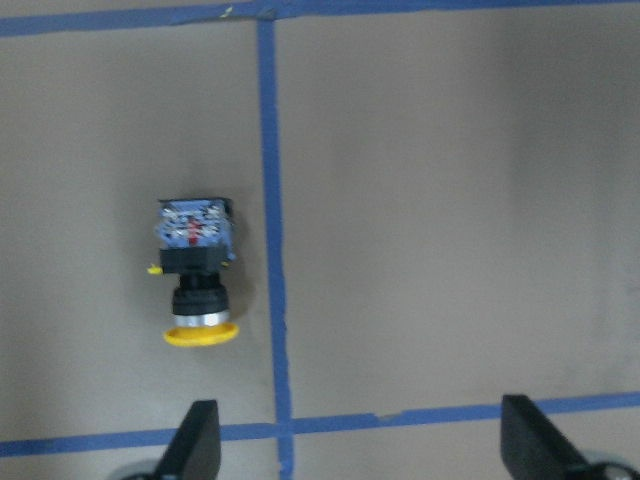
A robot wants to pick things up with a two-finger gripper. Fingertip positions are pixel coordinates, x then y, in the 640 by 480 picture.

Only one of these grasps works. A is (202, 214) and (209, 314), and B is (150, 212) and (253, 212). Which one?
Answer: B

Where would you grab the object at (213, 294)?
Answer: [[154, 267], [256, 263]]

